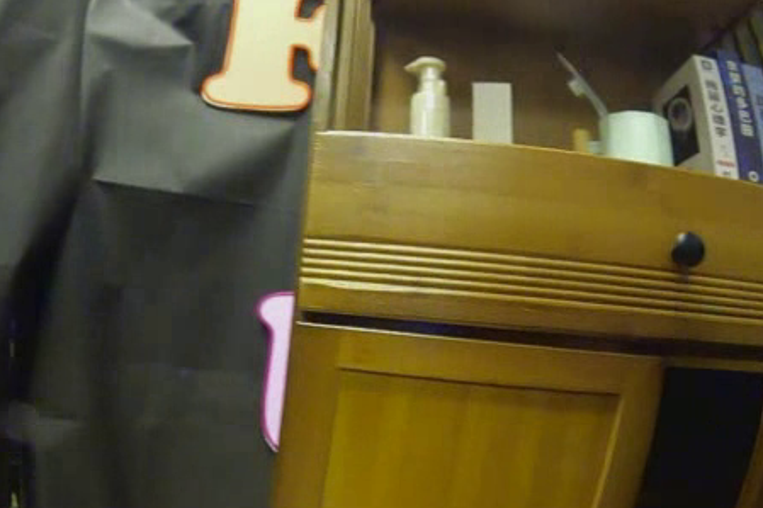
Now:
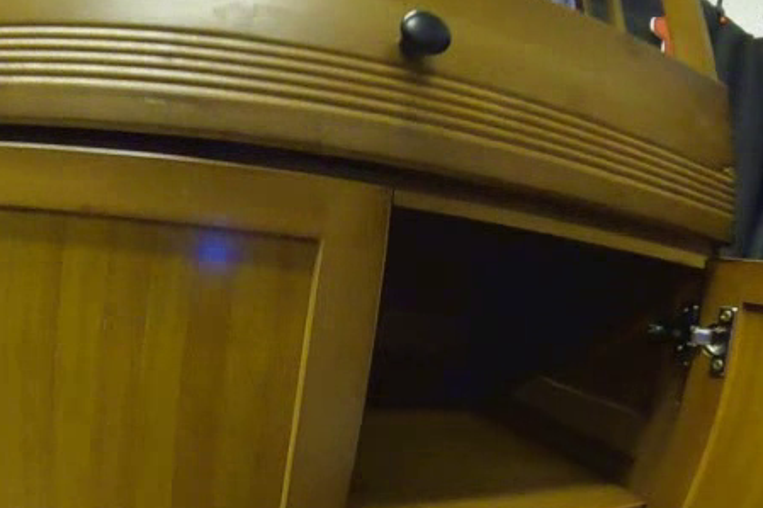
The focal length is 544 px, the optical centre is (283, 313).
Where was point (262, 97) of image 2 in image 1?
[591, 304]
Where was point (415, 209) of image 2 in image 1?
[678, 367]
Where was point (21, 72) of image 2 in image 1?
[433, 284]
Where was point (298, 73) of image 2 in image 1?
[610, 284]
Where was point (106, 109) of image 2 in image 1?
[496, 315]
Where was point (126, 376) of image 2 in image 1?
[498, 483]
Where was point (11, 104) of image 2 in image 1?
[429, 308]
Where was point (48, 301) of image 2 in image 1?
[453, 437]
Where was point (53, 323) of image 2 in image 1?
[455, 451]
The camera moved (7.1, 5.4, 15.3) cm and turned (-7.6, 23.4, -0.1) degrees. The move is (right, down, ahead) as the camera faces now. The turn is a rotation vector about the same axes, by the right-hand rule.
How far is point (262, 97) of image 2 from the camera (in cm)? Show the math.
Same point in image 1: (591, 304)
Lens distortion: too large to triangulate
Estimated depth ≈ 22.3 cm
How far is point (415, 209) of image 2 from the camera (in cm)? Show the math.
Same point in image 1: (678, 367)
Lens distortion: too large to triangulate
Estimated depth ≈ 26.0 cm
